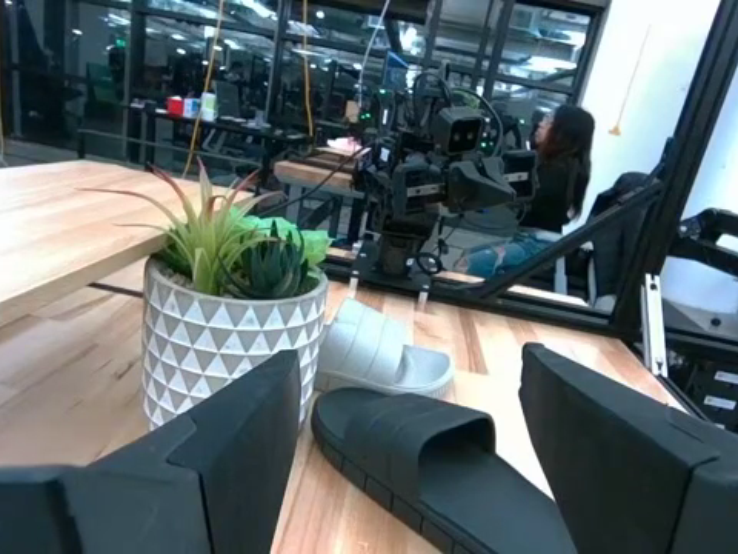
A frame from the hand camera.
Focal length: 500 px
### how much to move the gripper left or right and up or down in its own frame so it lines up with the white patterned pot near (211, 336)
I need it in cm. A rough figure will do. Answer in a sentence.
Shift 11 centimetres left and 9 centimetres down.

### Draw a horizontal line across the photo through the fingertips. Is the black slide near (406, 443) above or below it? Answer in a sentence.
In the photo, the black slide near (406, 443) is below the fingertips.

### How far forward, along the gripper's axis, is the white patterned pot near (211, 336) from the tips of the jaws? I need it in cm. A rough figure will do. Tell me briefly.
Still 19 centimetres.

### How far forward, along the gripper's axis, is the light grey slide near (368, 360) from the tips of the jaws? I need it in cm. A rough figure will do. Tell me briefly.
Still 31 centimetres.

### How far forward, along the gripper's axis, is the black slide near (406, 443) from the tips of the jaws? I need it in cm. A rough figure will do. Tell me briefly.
Still 17 centimetres.

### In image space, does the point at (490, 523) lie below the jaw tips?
Yes.

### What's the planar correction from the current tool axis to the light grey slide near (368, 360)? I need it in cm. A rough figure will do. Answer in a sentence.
You'd move 1 centimetre left and 17 centimetres down.

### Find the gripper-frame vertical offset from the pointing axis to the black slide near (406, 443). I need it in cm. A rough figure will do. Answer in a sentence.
Move 15 centimetres down.

